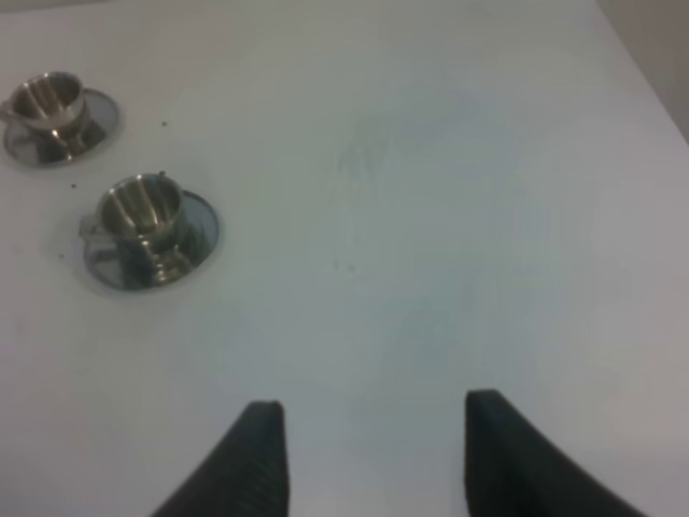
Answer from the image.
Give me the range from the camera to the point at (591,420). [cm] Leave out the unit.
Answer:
37.7
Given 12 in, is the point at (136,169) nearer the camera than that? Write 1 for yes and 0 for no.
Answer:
0
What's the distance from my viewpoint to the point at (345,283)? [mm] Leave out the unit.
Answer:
441
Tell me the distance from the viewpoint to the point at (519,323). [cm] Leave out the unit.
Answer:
41.8
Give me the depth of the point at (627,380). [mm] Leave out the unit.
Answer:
391
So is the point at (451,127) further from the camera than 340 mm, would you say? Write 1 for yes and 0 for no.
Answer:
1
